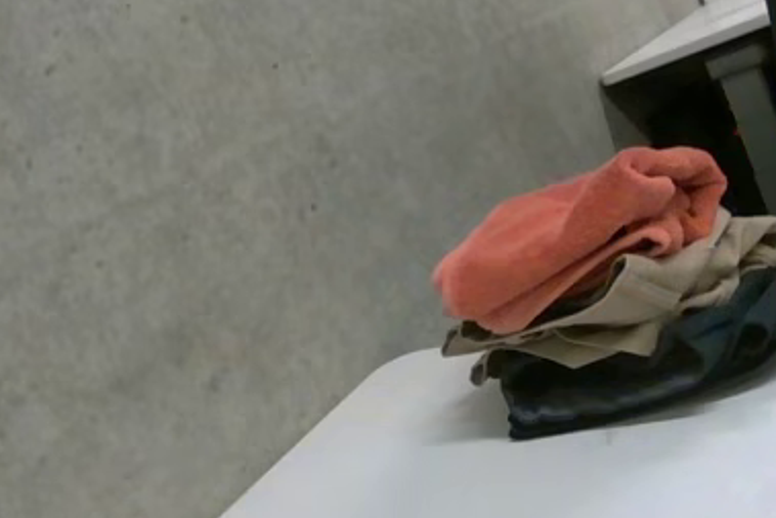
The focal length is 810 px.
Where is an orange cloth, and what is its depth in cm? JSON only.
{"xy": [549, 242], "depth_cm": 58.4}
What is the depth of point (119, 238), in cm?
75.7
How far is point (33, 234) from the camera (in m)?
0.692
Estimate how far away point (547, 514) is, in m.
0.524
